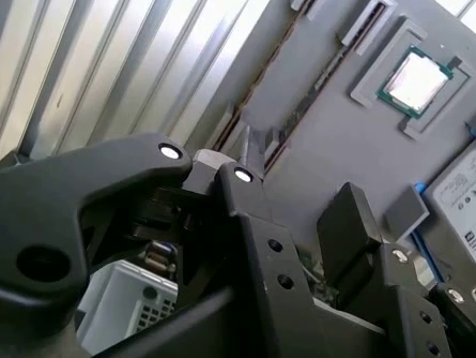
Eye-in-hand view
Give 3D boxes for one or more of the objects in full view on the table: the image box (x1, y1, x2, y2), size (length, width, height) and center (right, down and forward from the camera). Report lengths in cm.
1. gray plastic holder: [385, 187, 430, 242], [3.3, 0.9, 3.5], [12.4, 2.4, 30.4] cm

